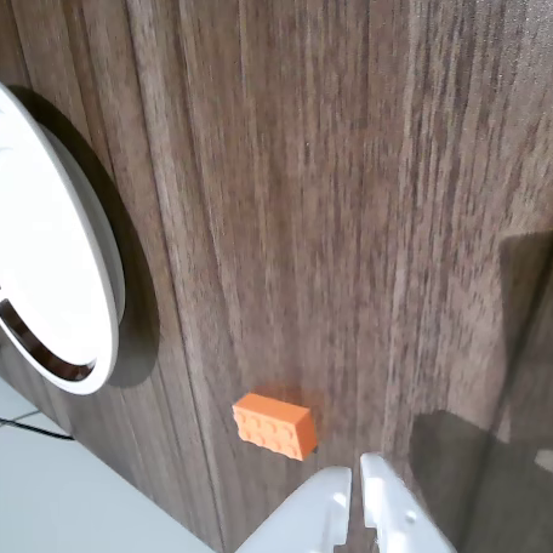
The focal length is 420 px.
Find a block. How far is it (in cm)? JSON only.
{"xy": [274, 423], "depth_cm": 17.0}
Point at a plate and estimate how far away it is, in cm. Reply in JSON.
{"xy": [29, 241], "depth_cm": 25.5}
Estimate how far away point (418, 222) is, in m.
0.11
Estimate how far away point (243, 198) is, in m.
0.15
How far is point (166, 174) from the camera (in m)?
0.17
